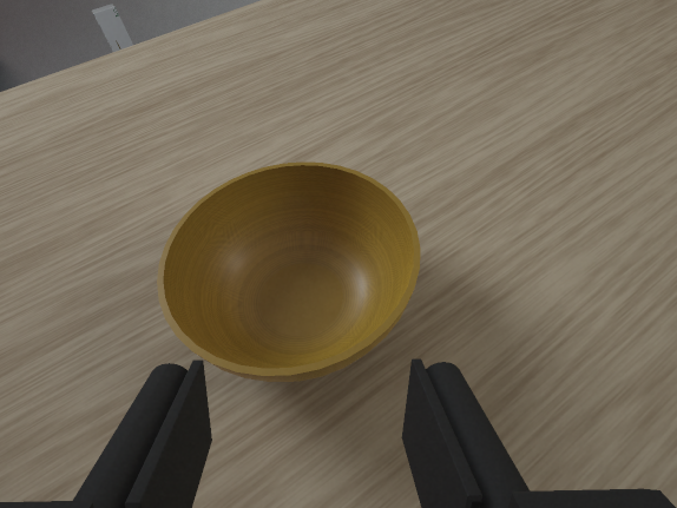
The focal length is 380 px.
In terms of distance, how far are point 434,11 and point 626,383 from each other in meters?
0.439

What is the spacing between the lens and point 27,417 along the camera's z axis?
192 mm

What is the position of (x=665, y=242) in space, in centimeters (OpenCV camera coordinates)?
(19.7, -0.7, 23.4)

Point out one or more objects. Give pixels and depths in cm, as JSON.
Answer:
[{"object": "bowl", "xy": [289, 271], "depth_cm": 23.3}]

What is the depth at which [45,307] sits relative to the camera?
0.767 feet

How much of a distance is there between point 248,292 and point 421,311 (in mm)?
102

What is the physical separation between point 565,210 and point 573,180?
1.22 inches

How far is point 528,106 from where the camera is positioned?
0.326m

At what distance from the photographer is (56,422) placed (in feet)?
0.623

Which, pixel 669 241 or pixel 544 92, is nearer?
pixel 669 241

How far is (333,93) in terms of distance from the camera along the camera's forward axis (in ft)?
1.180

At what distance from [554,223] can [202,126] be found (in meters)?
0.297

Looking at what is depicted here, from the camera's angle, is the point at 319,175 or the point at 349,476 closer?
the point at 349,476

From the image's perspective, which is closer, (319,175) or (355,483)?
(355,483)

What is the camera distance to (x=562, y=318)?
0.683 ft

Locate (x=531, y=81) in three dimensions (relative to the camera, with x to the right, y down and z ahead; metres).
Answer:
(0.173, -0.155, 0.348)

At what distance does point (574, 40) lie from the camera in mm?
386

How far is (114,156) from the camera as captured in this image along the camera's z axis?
0.325 meters
